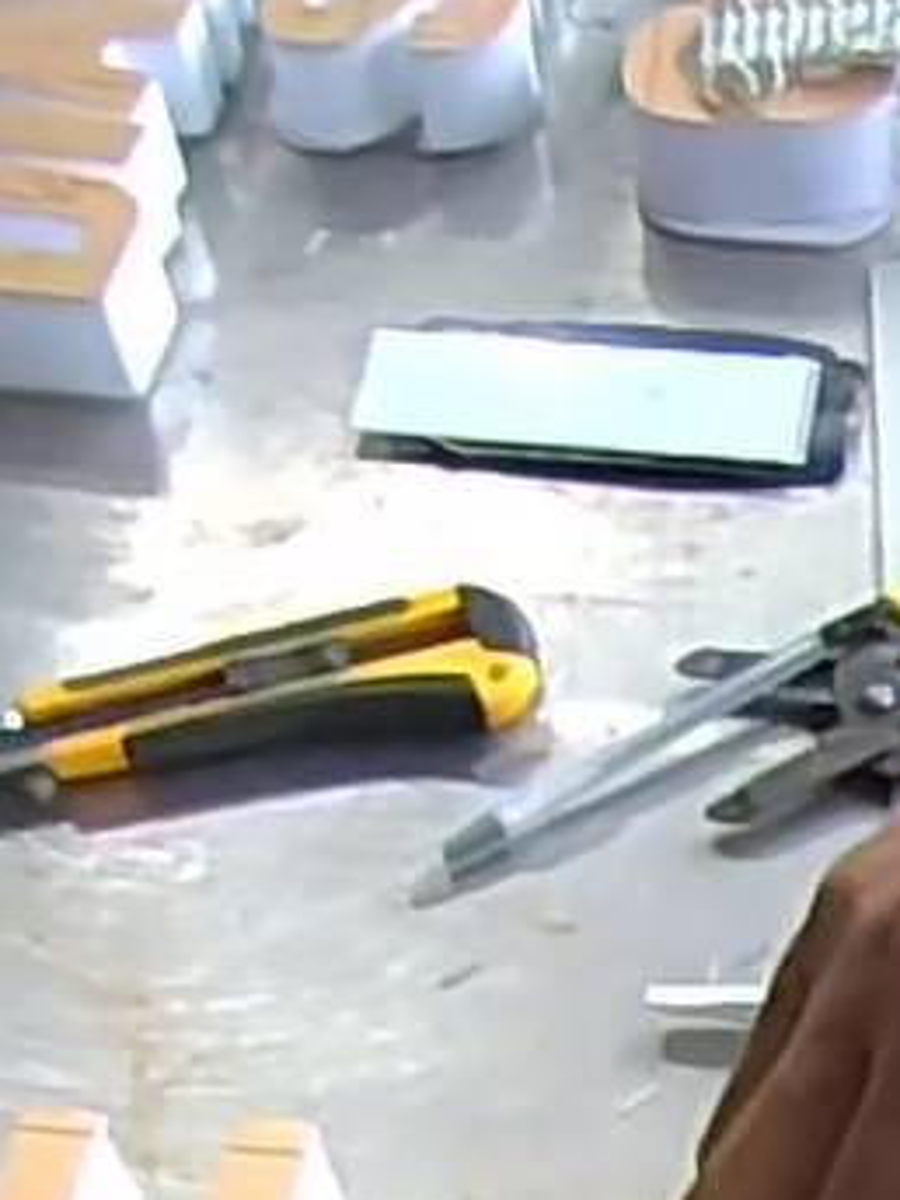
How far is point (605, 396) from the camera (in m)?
0.725
